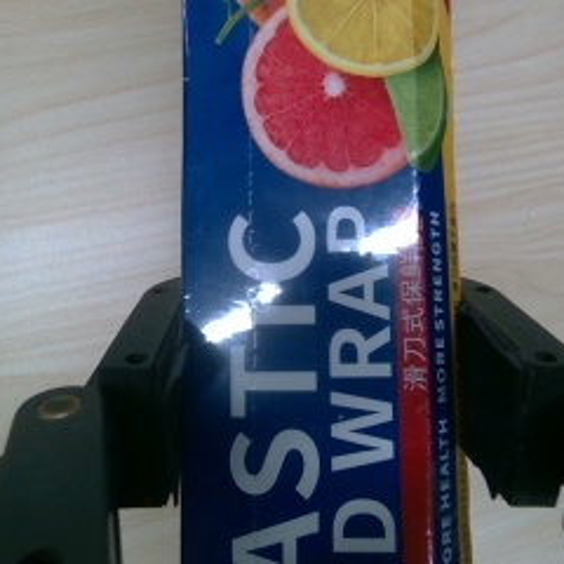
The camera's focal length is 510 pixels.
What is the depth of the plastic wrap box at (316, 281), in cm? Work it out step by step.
Real span ≈ 4.6 cm
Edges: (184, 285), (456, 278)
Span in the image = √((456 − 184)² + (285 − 278)²) = 272 px
Depth = focal length × real span / span in the image = 510 × 4.6 / 272 = 8.6 cm
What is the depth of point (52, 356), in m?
0.21
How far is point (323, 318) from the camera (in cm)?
8.3
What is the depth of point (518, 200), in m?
0.24
